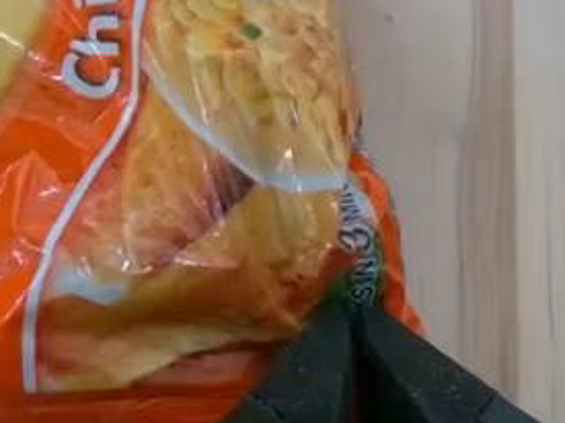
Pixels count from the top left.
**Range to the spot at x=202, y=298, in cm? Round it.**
approximately 9 cm

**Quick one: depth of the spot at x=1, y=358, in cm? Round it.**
approximately 9 cm

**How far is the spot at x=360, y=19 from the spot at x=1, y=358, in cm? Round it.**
approximately 10 cm

